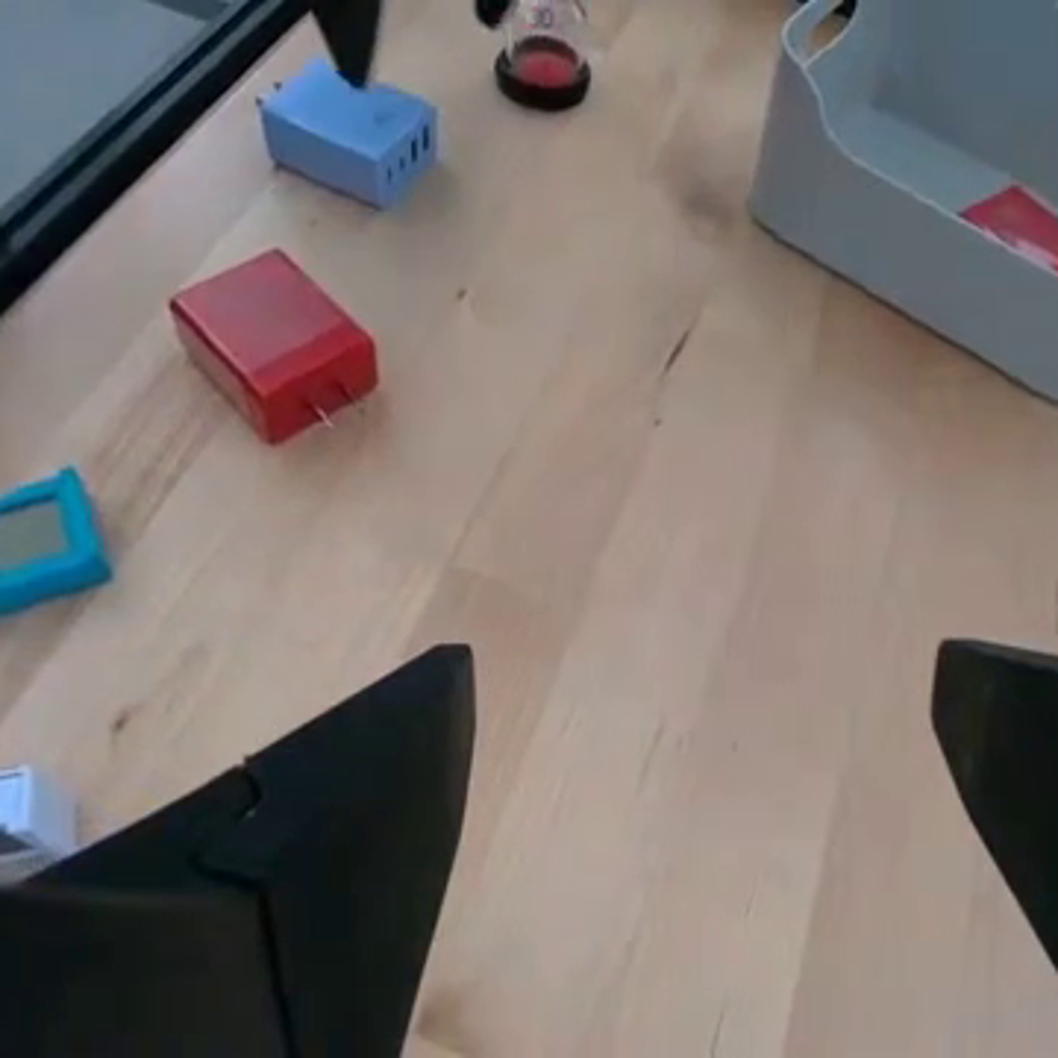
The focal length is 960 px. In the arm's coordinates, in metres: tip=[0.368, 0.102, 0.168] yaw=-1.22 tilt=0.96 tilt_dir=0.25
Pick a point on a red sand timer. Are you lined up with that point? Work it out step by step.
Red sand timer: at (545, 74)
Spot straight below the gripper: (570, 964)
Gap right in the image ≈ -0.026 m
Gap up in the image ≈ 0.380 m
Image right, in the arm's axes = (cos(yaw), sin(yaw)) = (cos(-1.22), sin(-1.22)) = (0.344, -0.939)
Image up, in the arm's axes = (-sin(yaw), cos(yaw)) = (0.939, 0.344)
Move = gap right × image right + gap up × image up = -0.026 × (0.344, -0.939) + 0.380 × (0.939, 0.344) = (0.348, 0.155) m
Target = tip + move = (0.368, 0.102) + (0.348, 0.155) = (0.716, 0.257) m
Distance to move = √(0.348² + 0.155²) = 0.381 m
Lined up (within 0.02 m)? 0.381 ≥ 0.02, so no
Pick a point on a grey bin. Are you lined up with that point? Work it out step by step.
Grey bin: at (968, 98)
Spot straight below the gripper: (570, 964)
Gap right in the image ≈ 0.178 m
Gap up in the image ≈ 0.383 m
Image right, in the arm's axes = (cos(yaw), sin(yaw)) = (cos(-1.22), sin(-1.22)) = (0.344, -0.939)
Image up, in the arm's axes = (-sin(yaw), cos(yaw)) = (0.939, 0.344)
Move = gap right × image right + gap up × image up = 0.178 × (0.344, -0.939) + 0.383 × (0.939, 0.344) = (0.421, -0.035) m
Target = tip + move = (0.368, 0.102) + (0.421, -0.035) = (0.789, 0.067) m
Distance to move = √(0.421² + (-0.035)²) = 0.422 m
Lined up (within 0.02 m)? 0.422 ≥ 0.02, so no
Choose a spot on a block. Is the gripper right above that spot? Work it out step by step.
Block: at (348, 133)
Spot straight below the gripper: (570, 964)
Gap right in the image ≈ -0.102 m
Gap up in the image ≈ 0.299 m
Image right, in the arm's axes = (cos(yaw), sin(yaw)) = (cos(-1.22), sin(-1.22)) = (0.344, -0.939)
Image up, in the arm's axes = (-sin(yaw), cos(yaw)) = (0.939, 0.344)
Move = gap right × image right + gap up × image up = -0.102 × (0.344, -0.939) + 0.299 × (0.939, 0.344) = (0.246, 0.199) m
Target = tip + move = (0.368, 0.102) + (0.246, 0.199) = (0.614, 0.301) m
Distance to move = √(0.246² + 0.199²) = 0.316 m
Lined up (within 0.02 m)? 0.316 ≥ 0.02, so no
